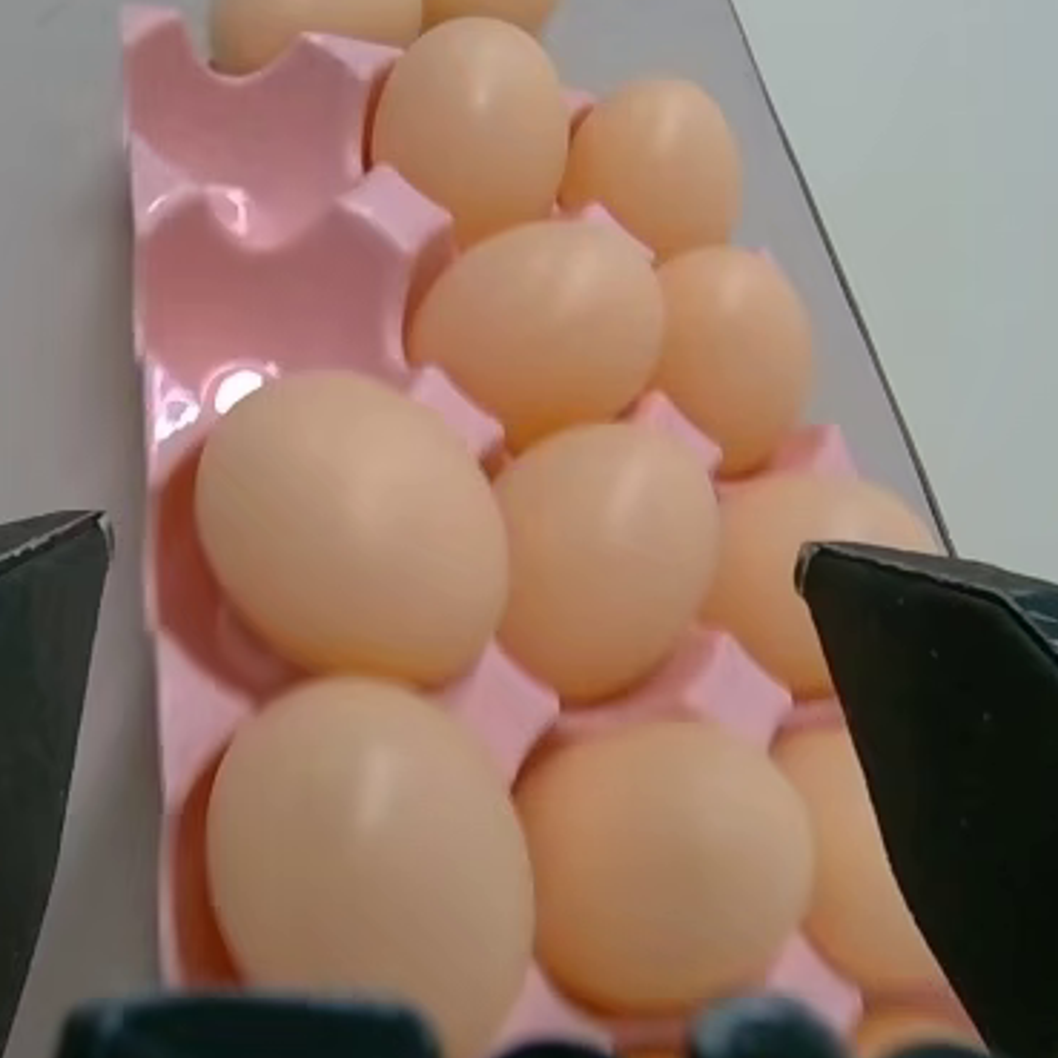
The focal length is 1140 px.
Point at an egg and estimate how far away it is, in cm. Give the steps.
Location: (351, 534)
Edge pixels: (196, 526), (503, 526)
Size in pixels = 503 - 196 = 307 px
Real size: about 4.3 cm
Depth = focal length * real size / size in pixels = 1140 * 4.3 / 307 = 16.0 cm
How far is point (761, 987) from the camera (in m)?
0.158
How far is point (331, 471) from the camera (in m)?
0.153
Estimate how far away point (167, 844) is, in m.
0.146
